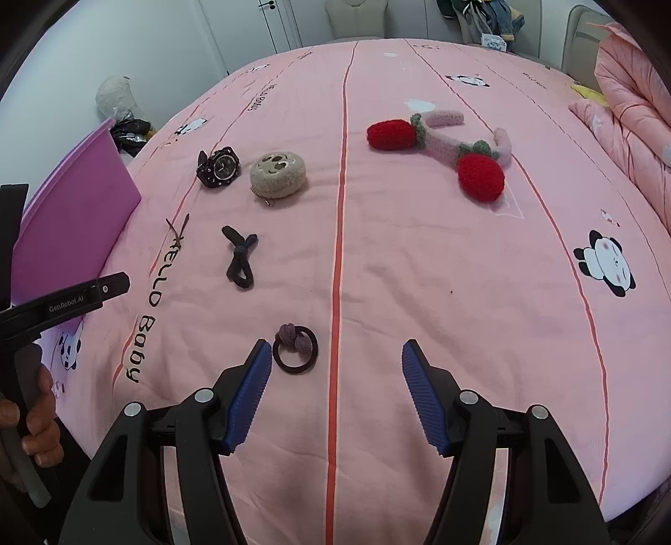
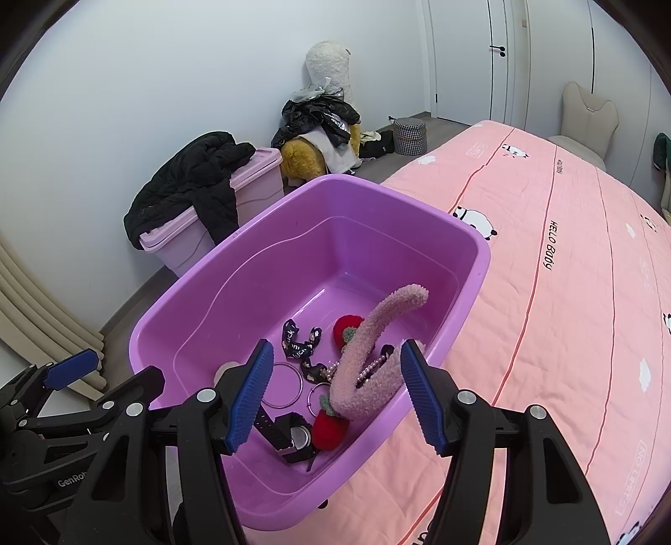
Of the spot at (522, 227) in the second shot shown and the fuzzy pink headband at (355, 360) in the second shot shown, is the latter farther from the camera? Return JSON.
{"value": false}
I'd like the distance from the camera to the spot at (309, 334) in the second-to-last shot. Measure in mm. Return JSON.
{"value_mm": 197}
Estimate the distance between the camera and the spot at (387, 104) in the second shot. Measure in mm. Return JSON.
{"value_mm": 1951}
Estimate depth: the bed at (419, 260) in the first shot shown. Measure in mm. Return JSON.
{"value_mm": 218}
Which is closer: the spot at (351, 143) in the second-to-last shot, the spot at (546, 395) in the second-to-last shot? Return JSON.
{"value": "spot at (546, 395) in the second-to-last shot"}
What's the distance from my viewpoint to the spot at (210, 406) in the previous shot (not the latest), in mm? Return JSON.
{"value_mm": 71}
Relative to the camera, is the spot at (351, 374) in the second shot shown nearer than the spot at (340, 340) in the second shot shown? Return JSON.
{"value": true}
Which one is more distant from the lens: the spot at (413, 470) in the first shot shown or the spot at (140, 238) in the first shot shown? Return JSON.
{"value": "spot at (140, 238) in the first shot shown"}
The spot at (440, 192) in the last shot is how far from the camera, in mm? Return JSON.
{"value_mm": 597}
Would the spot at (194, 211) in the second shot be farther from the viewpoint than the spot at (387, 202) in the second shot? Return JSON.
{"value": true}
